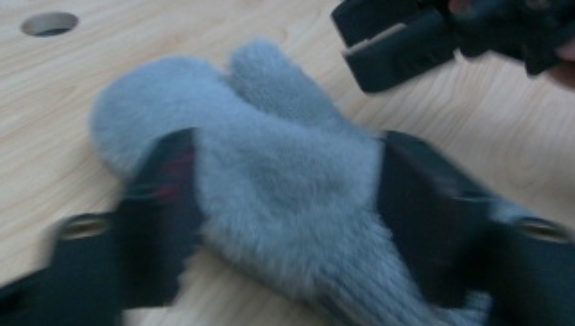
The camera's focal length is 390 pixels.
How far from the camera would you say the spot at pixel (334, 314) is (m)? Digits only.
0.165
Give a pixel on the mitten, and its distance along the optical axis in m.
(276, 174), 0.170m
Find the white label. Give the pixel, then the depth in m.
white label not found
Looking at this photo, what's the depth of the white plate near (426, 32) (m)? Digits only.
not in the image
